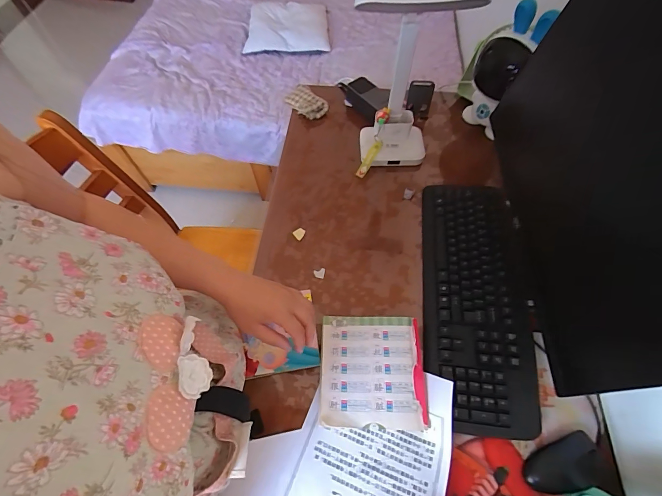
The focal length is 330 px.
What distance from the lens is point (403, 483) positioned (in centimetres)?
45.7

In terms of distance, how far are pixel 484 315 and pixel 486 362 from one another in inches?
2.94

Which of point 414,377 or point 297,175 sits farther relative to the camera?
point 297,175

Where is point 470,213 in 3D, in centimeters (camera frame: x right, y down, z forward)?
(27.2, -6.6, 64.6)

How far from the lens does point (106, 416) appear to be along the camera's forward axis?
197 millimetres

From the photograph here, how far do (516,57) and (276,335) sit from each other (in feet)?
2.16

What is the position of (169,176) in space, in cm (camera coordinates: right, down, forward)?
(-81.2, -36.0, 167.8)

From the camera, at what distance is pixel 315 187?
28.54 inches

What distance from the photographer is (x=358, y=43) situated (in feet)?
5.01

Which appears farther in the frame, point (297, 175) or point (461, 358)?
point (297, 175)

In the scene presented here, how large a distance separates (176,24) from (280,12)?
58.9 centimetres

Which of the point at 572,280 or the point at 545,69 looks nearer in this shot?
the point at 545,69

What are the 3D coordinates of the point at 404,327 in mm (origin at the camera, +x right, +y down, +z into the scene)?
(120, 130, 545)

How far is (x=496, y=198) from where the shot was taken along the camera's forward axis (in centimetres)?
65.9

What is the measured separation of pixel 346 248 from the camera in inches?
25.71

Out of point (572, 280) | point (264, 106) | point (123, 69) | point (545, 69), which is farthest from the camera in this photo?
point (123, 69)

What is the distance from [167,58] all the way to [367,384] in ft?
5.99

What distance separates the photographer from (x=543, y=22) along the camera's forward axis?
558 millimetres

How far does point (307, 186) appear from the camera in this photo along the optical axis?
729mm

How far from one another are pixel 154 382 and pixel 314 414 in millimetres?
317

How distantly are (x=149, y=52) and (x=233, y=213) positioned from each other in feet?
2.78

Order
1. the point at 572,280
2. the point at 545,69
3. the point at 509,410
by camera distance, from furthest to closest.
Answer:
the point at 572,280 → the point at 545,69 → the point at 509,410

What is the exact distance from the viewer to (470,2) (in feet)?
1.39
